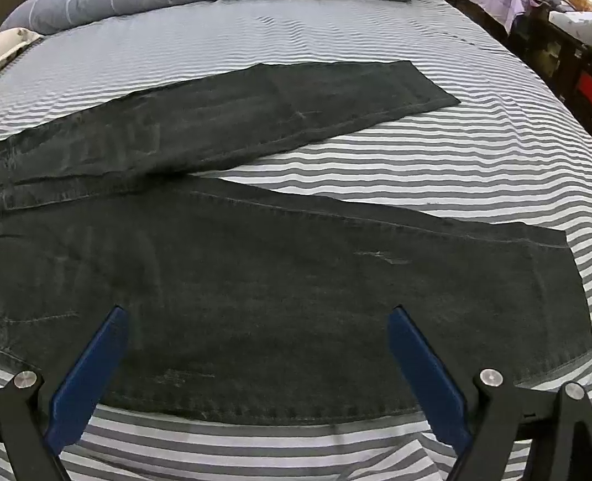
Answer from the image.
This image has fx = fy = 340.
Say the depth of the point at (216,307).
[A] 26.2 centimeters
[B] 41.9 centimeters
[A]
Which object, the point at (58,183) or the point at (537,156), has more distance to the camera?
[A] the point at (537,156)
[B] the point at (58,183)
[A]
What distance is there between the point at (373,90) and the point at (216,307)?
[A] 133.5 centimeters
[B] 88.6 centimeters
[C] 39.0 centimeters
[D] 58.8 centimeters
[C]
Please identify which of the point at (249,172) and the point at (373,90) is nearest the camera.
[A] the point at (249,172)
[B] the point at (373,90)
[A]
